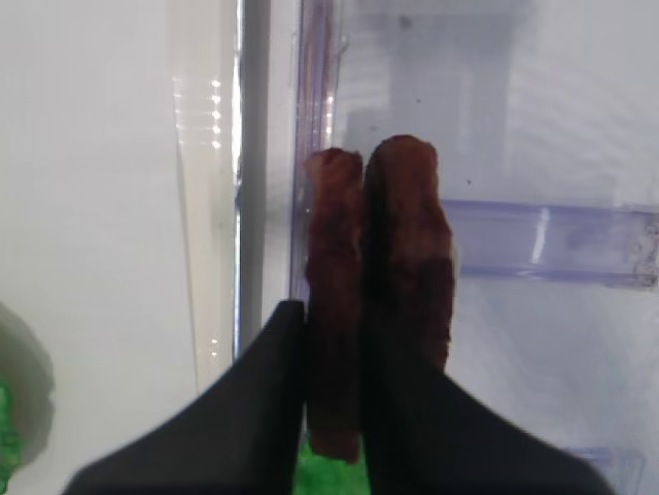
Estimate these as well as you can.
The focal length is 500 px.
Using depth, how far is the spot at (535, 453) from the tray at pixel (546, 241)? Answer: It's about 17.6 cm.
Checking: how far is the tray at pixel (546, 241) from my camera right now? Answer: Close to 22.1 cm.
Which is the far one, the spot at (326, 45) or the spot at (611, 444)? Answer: The spot at (611, 444) lies farther out.
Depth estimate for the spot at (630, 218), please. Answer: Approximately 22.0 cm.
